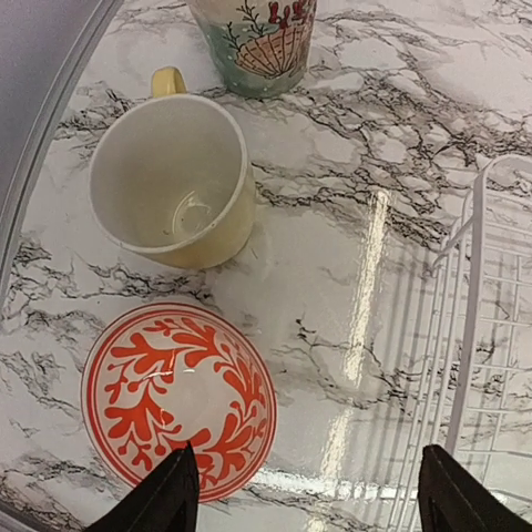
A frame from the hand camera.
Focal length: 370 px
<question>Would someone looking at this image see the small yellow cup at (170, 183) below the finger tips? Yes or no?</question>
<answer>No</answer>
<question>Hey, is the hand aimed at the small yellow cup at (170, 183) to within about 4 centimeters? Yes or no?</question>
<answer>No</answer>
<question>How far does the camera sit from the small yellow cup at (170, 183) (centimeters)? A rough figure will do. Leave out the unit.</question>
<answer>23</answer>
